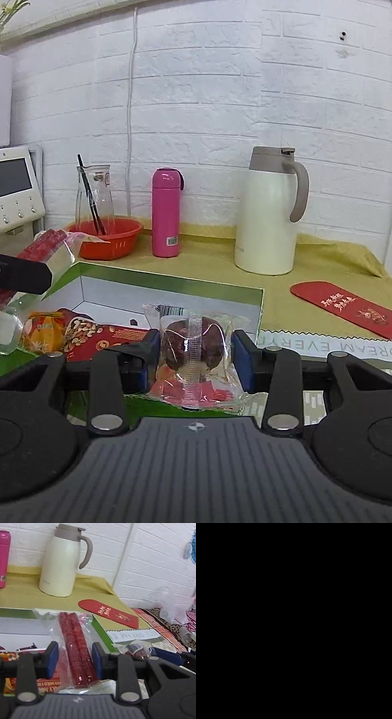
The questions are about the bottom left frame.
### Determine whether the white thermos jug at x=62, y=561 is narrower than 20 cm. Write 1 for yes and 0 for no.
1

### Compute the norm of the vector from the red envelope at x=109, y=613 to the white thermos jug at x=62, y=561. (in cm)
24.7 cm

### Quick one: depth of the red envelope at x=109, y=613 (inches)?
24.3 in

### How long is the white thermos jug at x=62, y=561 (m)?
0.261 m

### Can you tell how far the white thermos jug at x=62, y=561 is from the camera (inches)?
23.6 in

